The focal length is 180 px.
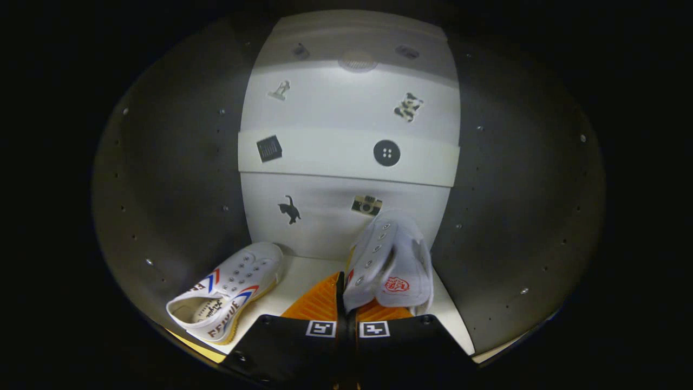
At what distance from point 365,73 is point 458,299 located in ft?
1.348

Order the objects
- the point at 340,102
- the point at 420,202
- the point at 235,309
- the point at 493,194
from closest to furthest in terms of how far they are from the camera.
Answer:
the point at 235,309 → the point at 493,194 → the point at 340,102 → the point at 420,202

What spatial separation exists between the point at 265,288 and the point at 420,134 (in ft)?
1.082

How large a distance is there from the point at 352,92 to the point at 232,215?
0.937 ft

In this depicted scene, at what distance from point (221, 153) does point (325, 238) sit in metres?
0.231

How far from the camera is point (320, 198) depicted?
0.271 meters

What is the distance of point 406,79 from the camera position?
0.199m

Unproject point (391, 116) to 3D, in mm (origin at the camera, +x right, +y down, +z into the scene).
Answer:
(58, -141, 224)

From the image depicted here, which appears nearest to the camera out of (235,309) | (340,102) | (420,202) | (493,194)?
(235,309)

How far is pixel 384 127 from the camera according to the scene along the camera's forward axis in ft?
0.755

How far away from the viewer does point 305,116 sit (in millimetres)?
223

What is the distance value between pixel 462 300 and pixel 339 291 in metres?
0.202

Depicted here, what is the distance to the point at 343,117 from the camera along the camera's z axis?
225 millimetres

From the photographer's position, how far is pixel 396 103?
216 mm

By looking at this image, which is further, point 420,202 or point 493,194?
point 420,202

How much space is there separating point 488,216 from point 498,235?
0.033 metres

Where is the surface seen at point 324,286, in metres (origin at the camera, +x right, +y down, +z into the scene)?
(-0.020, 0.071, 0.117)

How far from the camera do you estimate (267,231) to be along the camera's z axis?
0.967ft

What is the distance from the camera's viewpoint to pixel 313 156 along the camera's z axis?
0.806 ft

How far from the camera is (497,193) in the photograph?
15.5 centimetres

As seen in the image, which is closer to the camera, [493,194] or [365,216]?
[493,194]

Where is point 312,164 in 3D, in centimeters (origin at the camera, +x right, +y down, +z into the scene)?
(-5.6, -6.2, 25.0)

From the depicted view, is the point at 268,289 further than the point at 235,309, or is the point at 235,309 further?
the point at 268,289
